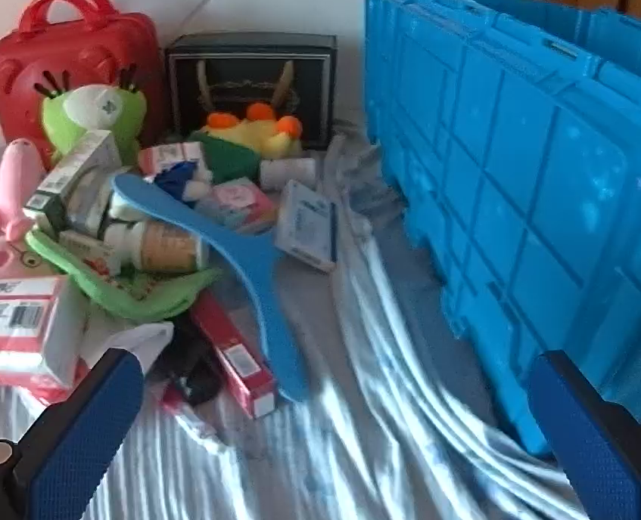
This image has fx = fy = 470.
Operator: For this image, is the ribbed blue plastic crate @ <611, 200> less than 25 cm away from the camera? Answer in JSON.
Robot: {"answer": true}
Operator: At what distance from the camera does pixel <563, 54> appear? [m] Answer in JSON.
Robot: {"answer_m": 0.193}
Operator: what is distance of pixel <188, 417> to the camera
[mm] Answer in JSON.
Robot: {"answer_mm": 362}
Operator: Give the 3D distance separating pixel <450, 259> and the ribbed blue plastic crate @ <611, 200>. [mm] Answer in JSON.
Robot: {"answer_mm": 195}
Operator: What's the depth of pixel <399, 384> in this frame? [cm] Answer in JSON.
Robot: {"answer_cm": 39.2}
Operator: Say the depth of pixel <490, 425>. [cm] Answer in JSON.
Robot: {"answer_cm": 35.1}
